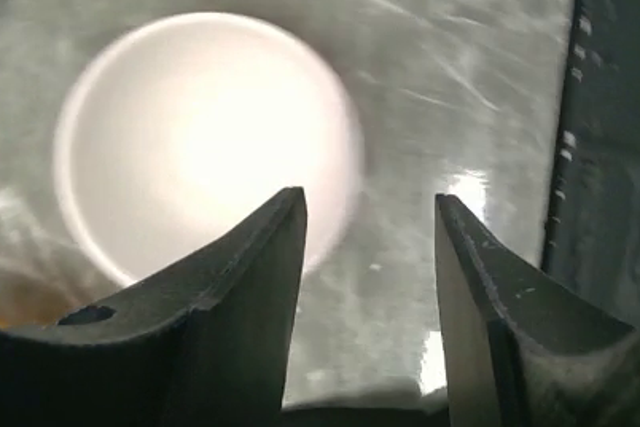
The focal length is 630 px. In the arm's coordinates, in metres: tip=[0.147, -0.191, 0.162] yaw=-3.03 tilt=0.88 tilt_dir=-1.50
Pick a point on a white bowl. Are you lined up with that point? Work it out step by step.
White bowl: pixel (207, 112)
Where the gripper would land if lowered straight down: (365, 167)
Gap right in the image ≈ -0.071 m
Gap up in the image ≈ 0.025 m
Image right, in the arm's axes = (cos(yaw), sin(yaw)) = (cos(-3.03), sin(-3.03)) = (-0.994, -0.111)
Image up, in the arm's axes = (-sin(yaw), cos(yaw)) = (0.111, -0.994)
Move = gap right × image right + gap up × image up = -0.071 × (-0.994, -0.111) + 0.025 × (0.111, -0.994) = (0.073, -0.017) m
Target = tip + move = (0.147, -0.191) + (0.073, -0.017) = (0.220, -0.208) m
Length of the move = √(0.073² + (-0.017)²) = 0.075 m
Lined up (within 0.02 m)? 0.075 ≥ 0.02, so no
